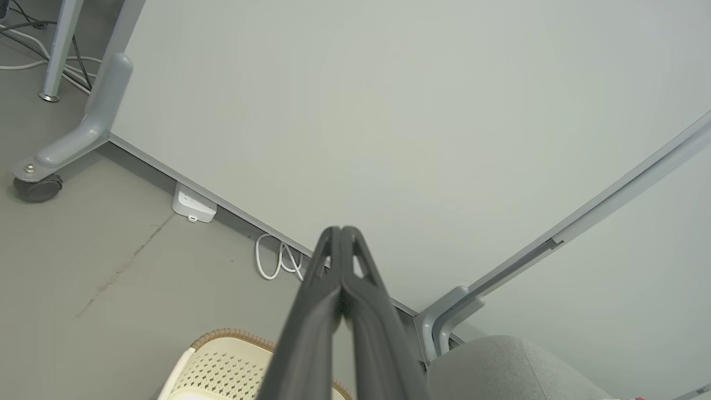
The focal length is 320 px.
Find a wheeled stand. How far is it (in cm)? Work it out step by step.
Position in the image: (38, 185)
Endpoints: (21, 197), (129, 76)
Apparent size = √((129 - 21)² + (197 - 76)²) = 162 px
Actual size ≈ 28.5 cm
Depth = focal length · actual size / apparent size = 320 · 28.5 / 162 = 56.3 cm
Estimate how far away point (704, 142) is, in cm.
66.0
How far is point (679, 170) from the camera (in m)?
0.699
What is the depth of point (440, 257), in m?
0.847
